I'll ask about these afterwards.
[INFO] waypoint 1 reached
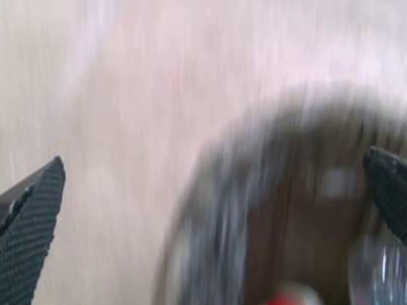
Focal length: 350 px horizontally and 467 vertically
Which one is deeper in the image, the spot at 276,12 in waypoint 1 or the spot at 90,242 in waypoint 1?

The spot at 276,12 in waypoint 1.

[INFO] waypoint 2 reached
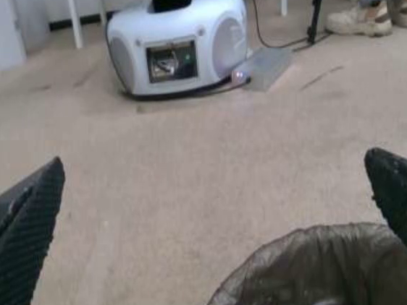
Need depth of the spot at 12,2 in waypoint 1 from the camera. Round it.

The depth is 57 centimeters.

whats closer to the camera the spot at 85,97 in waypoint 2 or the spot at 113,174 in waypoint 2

The spot at 113,174 in waypoint 2 sits closer.

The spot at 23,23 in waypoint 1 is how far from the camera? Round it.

That's 54 centimeters.

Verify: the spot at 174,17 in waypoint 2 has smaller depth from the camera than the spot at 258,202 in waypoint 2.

No

